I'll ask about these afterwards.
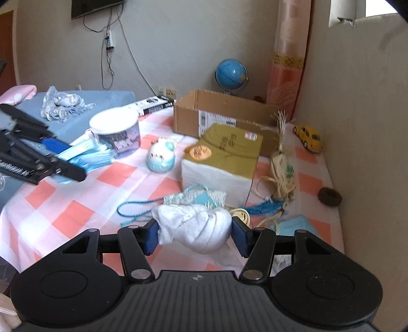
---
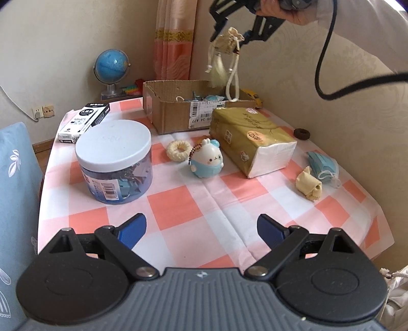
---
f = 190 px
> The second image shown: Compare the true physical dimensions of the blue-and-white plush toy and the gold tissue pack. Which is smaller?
the blue-and-white plush toy
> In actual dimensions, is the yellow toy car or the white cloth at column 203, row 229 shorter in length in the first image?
the white cloth
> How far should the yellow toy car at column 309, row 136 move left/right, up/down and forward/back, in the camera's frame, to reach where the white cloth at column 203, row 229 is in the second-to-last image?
left: 271 mm, down: 131 mm, back: 284 mm
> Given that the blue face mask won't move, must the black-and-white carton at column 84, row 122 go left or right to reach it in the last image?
right
